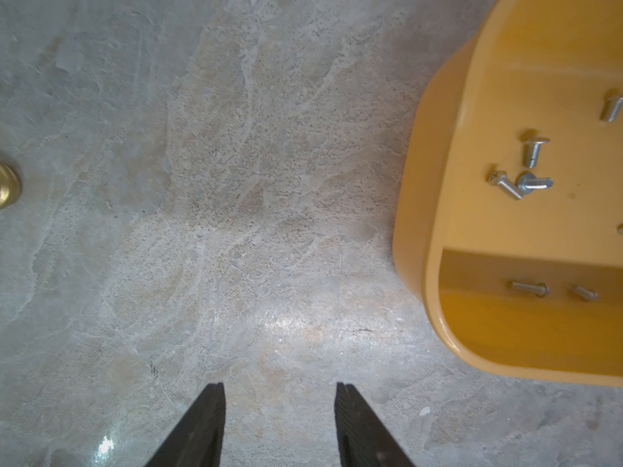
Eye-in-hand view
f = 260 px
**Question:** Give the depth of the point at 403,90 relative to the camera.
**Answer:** 0.165 m, roughly.

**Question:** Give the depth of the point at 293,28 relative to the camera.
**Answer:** 0.152 m, roughly.

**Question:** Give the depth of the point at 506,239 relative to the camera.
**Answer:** 0.186 m, roughly.

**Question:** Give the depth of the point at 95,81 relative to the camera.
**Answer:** 0.141 m, roughly.

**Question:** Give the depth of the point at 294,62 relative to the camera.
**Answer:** 0.155 m, roughly.

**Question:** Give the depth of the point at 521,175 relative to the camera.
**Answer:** 0.179 m, roughly.

